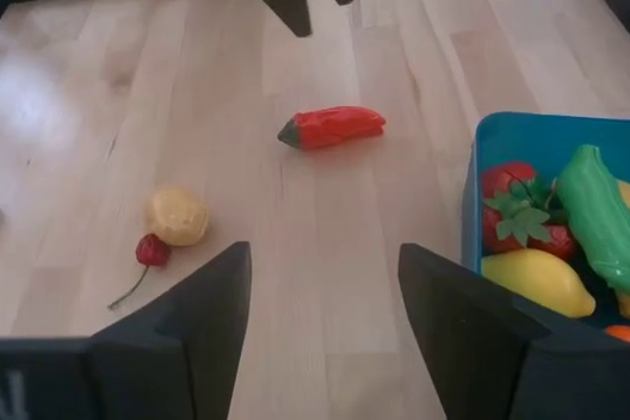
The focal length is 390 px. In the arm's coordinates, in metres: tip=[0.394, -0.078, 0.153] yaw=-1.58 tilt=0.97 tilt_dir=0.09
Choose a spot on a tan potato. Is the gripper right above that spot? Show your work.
Tan potato: at (177, 210)
Spot straight below the gripper: (334, 377)
Gap right in the picture ≈ -0.106 m
Gap up in the picture ≈ 0.108 m
Picture right, in the arm's axes = (cos(yaw), sin(yaw)) = (cos(-1.58), sin(-1.58)) = (-0.009, -1.000)
Picture up, in the arm's axes = (-sin(yaw), cos(yaw)) = (1.000, -0.009)
Move = gap right × picture right + gap up × picture up = -0.106 × (-0.009, -1.000) + 0.108 × (1.000, -0.009) = (0.109, 0.105) m
New position = tip + move = (0.394, -0.078) + (0.109, 0.105) = (0.503, 0.027) m
Length of the move = √(0.109² + 0.105²) = 0.151 m
Lined up (within 0.02 m)? 0.151 ≥ 0.02, so no
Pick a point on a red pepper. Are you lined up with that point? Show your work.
Red pepper: at (322, 128)
Spot straight below the gripper: (334, 377)
Gap right in the picture ≈ 0.004 m
Gap up in the picture ≈ 0.181 m
Picture right, in the arm's axes = (cos(yaw), sin(yaw)) = (cos(-1.58), sin(-1.58)) = (-0.009, -1.000)
Picture up, in the arm's axes = (-sin(yaw), cos(yaw)) = (1.000, -0.009)
Move = gap right × picture right + gap up × picture up = 0.004 × (-0.009, -1.000) + 0.181 × (1.000, -0.009) = (0.181, -0.006) m
New position = tip + move = (0.394, -0.078) + (0.181, -0.006) = (0.575, -0.084) m
Length of the move = √(0.181² + (-0.006)²) = 0.181 m
Lined up (within 0.02 m)? 0.181 ≥ 0.02, so no
